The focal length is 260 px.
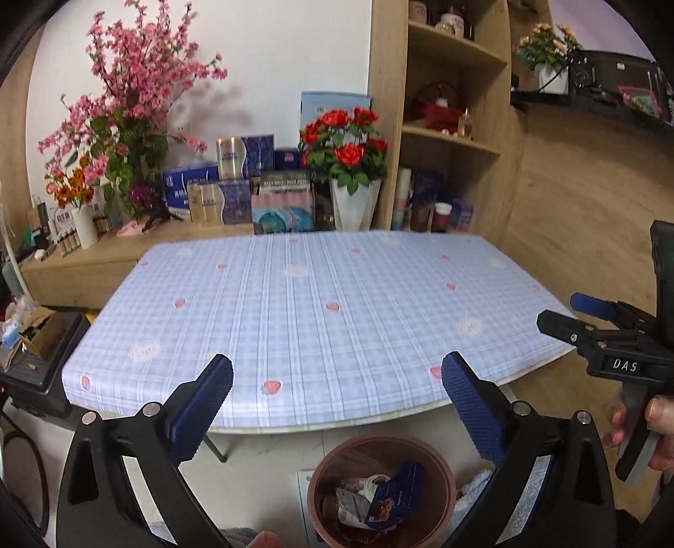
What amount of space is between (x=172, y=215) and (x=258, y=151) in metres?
0.502

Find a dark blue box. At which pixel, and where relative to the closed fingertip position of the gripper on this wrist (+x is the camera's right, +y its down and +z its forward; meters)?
(398, 489), offset (0.120, 0.359, 0.229)

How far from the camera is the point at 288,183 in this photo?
86.9cm

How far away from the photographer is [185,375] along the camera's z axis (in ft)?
1.098

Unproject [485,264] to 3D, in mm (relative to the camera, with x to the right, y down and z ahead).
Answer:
(468, -49, 707)

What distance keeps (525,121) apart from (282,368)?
1.128m

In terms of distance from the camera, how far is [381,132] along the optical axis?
79.0 centimetres

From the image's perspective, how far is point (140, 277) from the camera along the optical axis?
21.74 inches

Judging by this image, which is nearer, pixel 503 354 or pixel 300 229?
pixel 503 354

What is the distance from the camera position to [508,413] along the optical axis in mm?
65

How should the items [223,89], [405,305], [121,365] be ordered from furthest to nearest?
1. [223,89]
2. [405,305]
3. [121,365]

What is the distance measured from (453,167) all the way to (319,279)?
35.74 inches

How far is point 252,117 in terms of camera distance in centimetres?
88.9

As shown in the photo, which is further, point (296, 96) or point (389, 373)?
point (296, 96)

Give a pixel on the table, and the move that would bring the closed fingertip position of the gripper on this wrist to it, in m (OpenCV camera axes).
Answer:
(316,312), offset (-0.034, 0.026, 0.357)

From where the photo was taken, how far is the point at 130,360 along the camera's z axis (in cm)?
33.3

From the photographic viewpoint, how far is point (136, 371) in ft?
1.044

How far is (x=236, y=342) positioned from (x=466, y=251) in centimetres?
73.5

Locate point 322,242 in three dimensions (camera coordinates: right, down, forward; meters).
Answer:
(-0.035, -0.110, 0.752)

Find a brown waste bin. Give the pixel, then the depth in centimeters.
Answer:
[316,485], 33.6 centimeters
